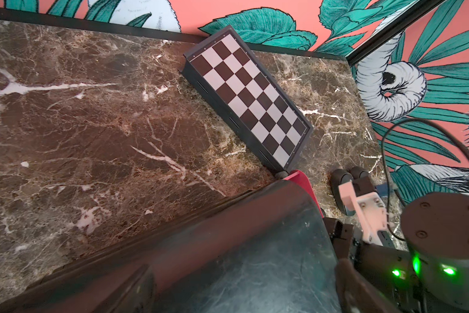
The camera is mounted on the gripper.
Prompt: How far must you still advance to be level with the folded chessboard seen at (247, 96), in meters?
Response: Moving straight along its axis, the tool tip reaches the level of the folded chessboard seen at (247, 96) after 0.296 meters.

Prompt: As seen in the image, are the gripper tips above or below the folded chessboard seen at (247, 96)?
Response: The gripper tips appear below the folded chessboard seen at (247, 96) in the image.

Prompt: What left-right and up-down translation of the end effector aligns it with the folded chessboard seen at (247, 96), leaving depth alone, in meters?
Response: The lateral and vertical move bringing the gripper in line with the folded chessboard seen at (247, 96) is 0.007 meters to the right and 0.020 meters up.

